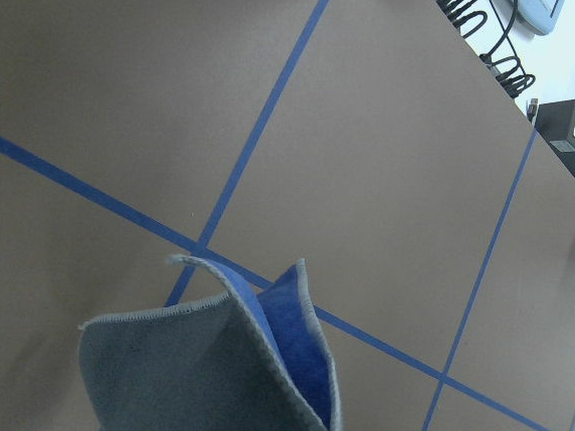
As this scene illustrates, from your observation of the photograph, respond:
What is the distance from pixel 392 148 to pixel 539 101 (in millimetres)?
509

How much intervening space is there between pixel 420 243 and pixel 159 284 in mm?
330

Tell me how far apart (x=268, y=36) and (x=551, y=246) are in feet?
1.926

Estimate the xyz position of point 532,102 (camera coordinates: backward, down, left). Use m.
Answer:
(-0.870, -0.212, -0.461)

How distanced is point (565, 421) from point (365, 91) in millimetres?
711

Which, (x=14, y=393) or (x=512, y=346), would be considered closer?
(x=14, y=393)

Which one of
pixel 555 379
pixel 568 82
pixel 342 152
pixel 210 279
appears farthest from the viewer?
pixel 568 82

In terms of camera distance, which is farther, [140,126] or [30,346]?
[140,126]

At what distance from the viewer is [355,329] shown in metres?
0.531

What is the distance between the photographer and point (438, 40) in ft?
1.912

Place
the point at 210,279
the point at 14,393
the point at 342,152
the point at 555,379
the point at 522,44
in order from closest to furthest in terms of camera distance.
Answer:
the point at 14,393 → the point at 210,279 → the point at 342,152 → the point at 555,379 → the point at 522,44

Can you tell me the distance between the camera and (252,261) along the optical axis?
455 mm

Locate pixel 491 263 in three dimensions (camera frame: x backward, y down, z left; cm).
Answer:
(-66.6, 7.0, -29.4)

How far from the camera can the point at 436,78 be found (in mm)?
584

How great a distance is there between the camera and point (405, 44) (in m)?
0.552

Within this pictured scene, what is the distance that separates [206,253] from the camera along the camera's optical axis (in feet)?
1.407

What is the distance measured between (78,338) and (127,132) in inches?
6.65

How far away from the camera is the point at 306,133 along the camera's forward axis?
1.580 feet

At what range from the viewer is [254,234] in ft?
1.491

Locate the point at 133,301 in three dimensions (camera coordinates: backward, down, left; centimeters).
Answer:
(-39.5, 7.3, 12.9)

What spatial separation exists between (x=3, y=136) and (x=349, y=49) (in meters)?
0.340

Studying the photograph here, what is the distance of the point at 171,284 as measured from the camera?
1.352 feet

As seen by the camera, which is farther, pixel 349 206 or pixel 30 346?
pixel 349 206
